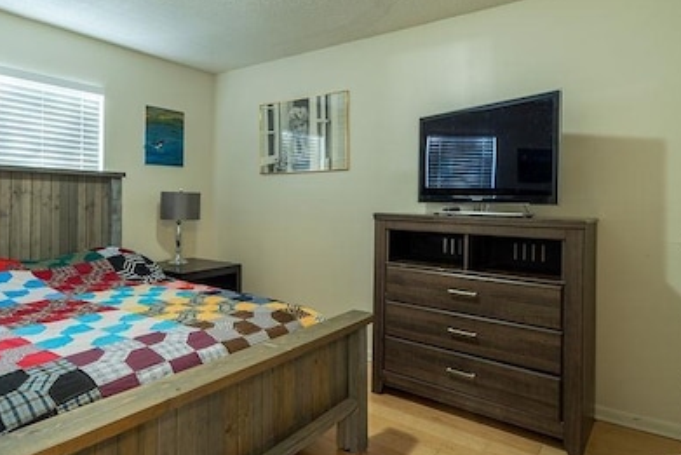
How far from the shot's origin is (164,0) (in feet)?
8.39

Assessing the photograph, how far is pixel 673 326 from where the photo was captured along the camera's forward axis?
2478 mm

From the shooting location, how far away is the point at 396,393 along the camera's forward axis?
288 cm

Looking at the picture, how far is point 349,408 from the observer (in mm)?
2173

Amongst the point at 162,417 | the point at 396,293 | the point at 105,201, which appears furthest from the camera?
the point at 105,201

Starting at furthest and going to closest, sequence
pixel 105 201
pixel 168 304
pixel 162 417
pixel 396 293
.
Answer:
1. pixel 105 201
2. pixel 396 293
3. pixel 168 304
4. pixel 162 417

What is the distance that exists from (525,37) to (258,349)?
2.37 m

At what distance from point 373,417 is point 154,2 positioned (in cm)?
277

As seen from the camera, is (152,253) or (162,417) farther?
(152,253)

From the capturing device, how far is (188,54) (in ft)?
11.7

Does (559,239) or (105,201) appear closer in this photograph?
(559,239)

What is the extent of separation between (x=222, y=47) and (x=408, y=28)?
57.5 inches

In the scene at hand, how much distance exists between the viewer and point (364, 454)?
2212 mm

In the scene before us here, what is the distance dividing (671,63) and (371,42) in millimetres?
1775

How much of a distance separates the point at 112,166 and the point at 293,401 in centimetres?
250

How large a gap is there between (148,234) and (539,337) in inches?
117

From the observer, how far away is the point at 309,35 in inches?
126

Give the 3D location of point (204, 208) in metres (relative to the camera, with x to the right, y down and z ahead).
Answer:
(-1.32, -0.19, 4.16)

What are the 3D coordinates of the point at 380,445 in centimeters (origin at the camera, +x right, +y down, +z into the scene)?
(18, 105, 230)

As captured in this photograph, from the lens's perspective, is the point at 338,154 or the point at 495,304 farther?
the point at 338,154

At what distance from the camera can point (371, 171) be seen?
331 centimetres

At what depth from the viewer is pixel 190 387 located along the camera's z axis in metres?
1.35

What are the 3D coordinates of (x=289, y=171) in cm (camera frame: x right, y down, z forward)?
(-45, -48, 372)
